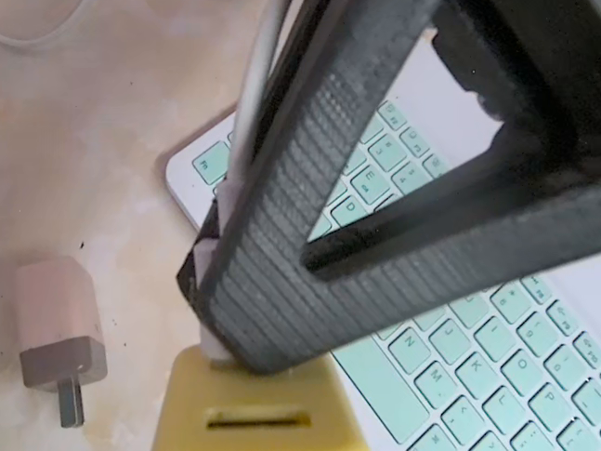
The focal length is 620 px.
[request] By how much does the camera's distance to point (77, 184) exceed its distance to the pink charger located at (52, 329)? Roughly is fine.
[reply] 6 cm
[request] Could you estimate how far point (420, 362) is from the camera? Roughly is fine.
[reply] 28 cm
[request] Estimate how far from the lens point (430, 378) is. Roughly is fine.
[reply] 28 cm
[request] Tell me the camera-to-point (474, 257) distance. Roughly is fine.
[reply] 9 cm
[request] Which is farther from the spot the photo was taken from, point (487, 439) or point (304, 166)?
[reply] point (487, 439)
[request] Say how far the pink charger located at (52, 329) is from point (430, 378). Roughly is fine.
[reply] 16 cm
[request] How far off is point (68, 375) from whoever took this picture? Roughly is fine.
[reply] 24 cm
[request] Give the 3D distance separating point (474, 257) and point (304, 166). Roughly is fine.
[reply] 3 cm
